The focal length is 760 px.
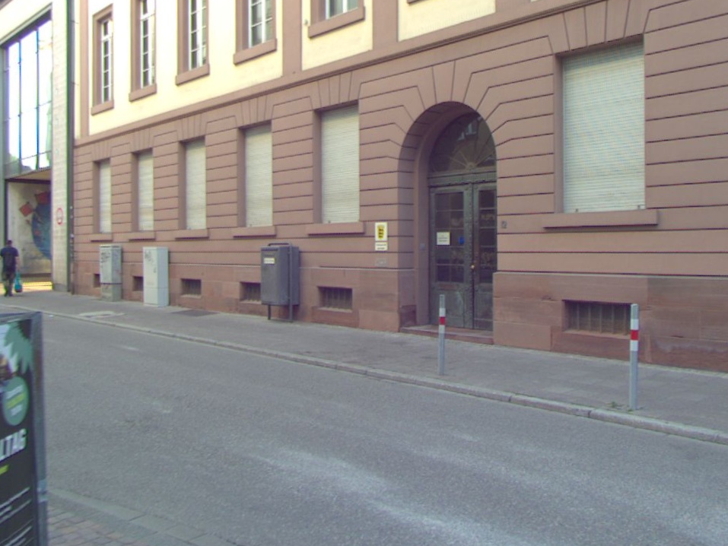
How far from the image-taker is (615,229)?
33.3 ft

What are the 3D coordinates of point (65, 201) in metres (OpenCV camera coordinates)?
(-9.93, -2.26, 24.40)

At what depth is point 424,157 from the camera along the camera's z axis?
43.5 ft

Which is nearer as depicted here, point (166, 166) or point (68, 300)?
point (166, 166)

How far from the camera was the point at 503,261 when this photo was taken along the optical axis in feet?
37.6

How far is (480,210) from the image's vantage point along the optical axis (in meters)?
14.8

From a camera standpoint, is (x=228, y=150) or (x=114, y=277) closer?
(x=228, y=150)

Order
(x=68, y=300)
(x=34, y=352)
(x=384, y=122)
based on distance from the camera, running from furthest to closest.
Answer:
(x=68, y=300), (x=384, y=122), (x=34, y=352)

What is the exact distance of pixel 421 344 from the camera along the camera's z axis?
1144 cm

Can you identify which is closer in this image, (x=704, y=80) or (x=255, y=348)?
(x=704, y=80)

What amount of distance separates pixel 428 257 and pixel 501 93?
10.5 feet

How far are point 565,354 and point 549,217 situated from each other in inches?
73.7

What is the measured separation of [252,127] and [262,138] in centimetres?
44

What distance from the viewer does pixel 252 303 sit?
16330 mm

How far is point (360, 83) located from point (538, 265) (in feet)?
15.9

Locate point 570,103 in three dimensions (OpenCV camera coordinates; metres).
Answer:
(2.90, -2.31, 10.81)

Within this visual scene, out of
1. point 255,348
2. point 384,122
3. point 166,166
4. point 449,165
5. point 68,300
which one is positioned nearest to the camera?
point 255,348

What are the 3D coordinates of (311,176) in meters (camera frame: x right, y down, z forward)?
(-1.04, -1.83, 14.75)

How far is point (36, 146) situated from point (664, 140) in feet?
77.2

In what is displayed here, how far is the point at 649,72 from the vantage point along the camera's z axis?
32.0ft

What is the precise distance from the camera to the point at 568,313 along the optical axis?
10718 mm

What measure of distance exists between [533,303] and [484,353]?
115 cm

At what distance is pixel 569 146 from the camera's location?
1088 cm
